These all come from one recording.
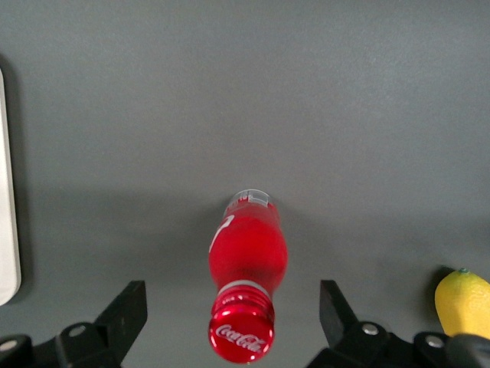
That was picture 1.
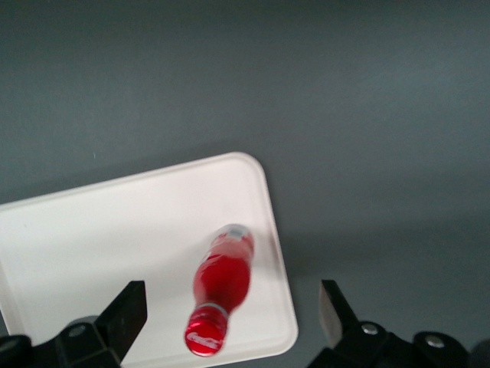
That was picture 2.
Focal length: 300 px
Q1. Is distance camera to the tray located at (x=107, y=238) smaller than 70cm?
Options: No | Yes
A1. Yes

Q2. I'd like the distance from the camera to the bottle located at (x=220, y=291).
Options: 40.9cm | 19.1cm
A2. 19.1cm

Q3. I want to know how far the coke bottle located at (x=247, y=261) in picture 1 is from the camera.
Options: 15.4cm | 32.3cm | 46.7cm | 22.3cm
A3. 15.4cm

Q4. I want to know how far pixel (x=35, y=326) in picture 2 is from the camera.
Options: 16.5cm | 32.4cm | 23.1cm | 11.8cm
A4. 32.4cm

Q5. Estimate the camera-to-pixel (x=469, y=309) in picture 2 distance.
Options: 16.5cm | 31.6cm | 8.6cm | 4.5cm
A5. 31.6cm

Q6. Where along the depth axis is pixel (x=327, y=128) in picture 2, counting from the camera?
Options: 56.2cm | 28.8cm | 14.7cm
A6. 28.8cm

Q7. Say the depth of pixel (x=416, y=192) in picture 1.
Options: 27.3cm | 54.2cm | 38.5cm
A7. 27.3cm

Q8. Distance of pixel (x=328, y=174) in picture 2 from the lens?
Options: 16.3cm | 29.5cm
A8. 29.5cm

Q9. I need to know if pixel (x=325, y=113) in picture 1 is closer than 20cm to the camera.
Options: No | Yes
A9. No

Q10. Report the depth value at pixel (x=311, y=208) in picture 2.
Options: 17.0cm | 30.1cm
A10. 30.1cm

